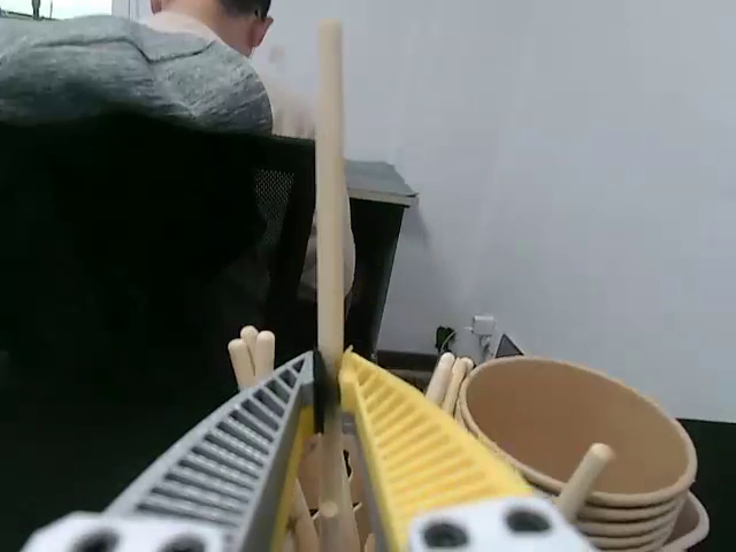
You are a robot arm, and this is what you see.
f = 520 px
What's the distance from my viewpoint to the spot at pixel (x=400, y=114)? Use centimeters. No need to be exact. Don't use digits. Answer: one hundred seventy-six centimetres
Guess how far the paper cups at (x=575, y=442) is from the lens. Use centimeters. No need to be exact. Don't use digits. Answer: twenty-one centimetres
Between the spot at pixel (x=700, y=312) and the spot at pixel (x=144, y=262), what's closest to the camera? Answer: the spot at pixel (x=144, y=262)
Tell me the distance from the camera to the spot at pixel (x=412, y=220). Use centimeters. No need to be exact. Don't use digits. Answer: one hundred seventy-nine centimetres
